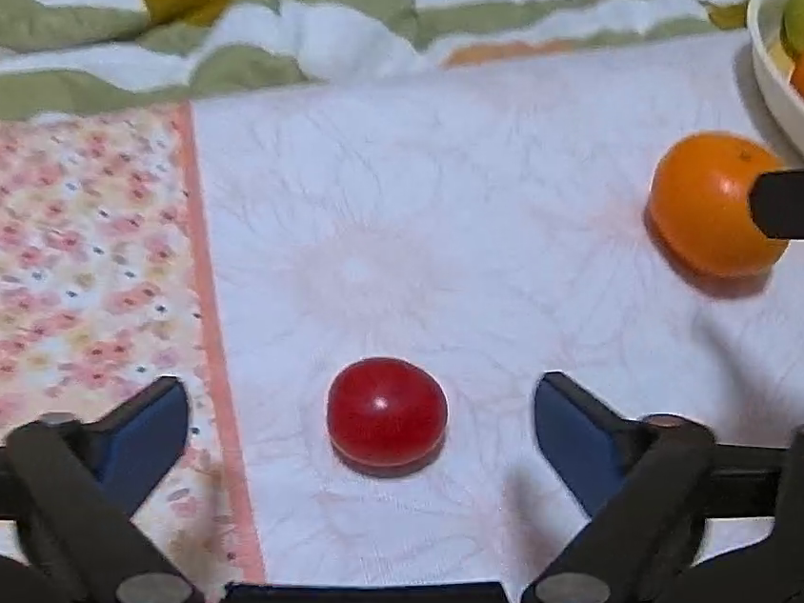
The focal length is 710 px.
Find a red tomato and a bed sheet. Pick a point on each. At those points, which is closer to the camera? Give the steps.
Red tomato: at (386, 413), depth ≈ 18.4 cm
Bed sheet: at (460, 183), depth ≈ 27.1 cm
Comparison: 18.4 < 27.1
Answer: red tomato
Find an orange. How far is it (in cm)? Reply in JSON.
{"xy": [713, 204], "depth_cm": 22.5}
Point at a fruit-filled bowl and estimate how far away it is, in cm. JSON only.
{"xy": [779, 97], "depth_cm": 28.5}
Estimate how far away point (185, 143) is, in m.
0.273
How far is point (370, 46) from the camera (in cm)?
58.2
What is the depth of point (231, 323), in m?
0.225
